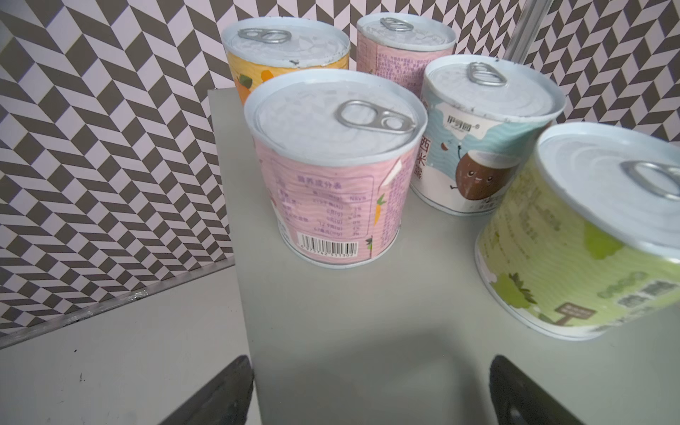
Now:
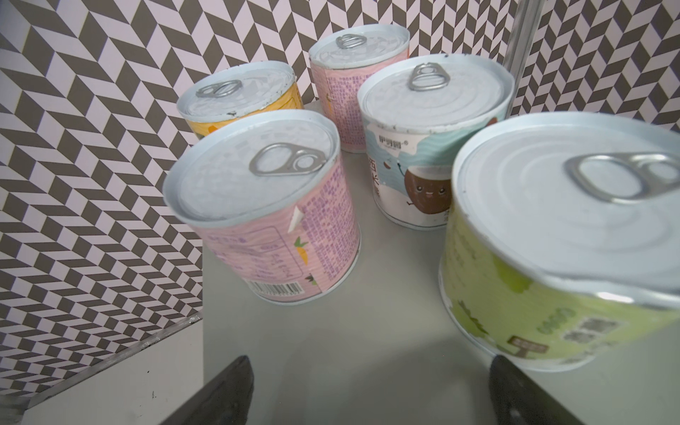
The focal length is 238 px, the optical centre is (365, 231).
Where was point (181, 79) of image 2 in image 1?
[179, 17]
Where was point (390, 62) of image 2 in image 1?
[441, 54]
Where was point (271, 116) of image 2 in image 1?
[341, 74]
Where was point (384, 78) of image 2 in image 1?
[442, 66]
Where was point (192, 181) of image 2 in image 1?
[273, 117]
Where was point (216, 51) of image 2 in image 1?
out of view
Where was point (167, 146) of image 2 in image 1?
[145, 89]
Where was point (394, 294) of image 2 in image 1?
[438, 268]
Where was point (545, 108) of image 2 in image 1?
hidden
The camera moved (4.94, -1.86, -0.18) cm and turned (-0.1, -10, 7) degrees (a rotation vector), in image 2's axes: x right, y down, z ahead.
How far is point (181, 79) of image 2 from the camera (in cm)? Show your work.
Same point in image 1: (179, 17)
Lens distortion: small, but non-square pixels can throw off triangulation
Depth by eye ≈ 30.1 cm
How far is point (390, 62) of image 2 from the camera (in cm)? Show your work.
Same point in image 1: (441, 54)
Lens distortion: small, but non-square pixels can throw off triangulation
Depth by eye ≈ 15.8 cm
